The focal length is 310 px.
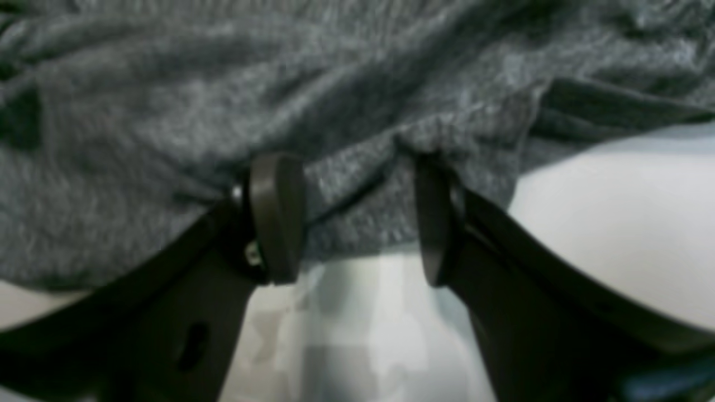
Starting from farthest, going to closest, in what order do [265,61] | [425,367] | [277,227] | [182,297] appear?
[425,367], [265,61], [277,227], [182,297]

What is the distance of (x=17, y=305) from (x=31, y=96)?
0.299 feet

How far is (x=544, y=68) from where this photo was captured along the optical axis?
117mm

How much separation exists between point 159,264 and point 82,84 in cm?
8.2

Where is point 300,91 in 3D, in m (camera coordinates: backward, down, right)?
(-0.111, -0.040, -0.021)

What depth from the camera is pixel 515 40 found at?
11.9cm

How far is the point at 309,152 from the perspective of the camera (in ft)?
0.370

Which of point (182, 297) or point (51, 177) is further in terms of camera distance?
point (51, 177)

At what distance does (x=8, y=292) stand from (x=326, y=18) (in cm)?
17.6

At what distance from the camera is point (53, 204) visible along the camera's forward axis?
4.50 inches

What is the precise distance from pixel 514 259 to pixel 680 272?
0.152m

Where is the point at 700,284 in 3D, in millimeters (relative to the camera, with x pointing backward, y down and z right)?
(-148, 41, 170)

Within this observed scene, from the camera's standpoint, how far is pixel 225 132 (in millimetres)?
108

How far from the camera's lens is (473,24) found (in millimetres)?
117

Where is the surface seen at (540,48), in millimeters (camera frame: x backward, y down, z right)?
(-120, -61, 72)

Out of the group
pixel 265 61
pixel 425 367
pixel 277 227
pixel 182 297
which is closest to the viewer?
pixel 182 297

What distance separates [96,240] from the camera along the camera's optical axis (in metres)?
0.114

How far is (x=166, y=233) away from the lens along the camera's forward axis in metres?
0.113

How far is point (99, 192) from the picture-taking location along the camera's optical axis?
0.116 m

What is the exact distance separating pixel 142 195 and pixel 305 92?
7.1 cm

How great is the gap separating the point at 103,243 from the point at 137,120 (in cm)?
4.8

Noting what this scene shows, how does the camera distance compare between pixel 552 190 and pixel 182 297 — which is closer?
pixel 182 297
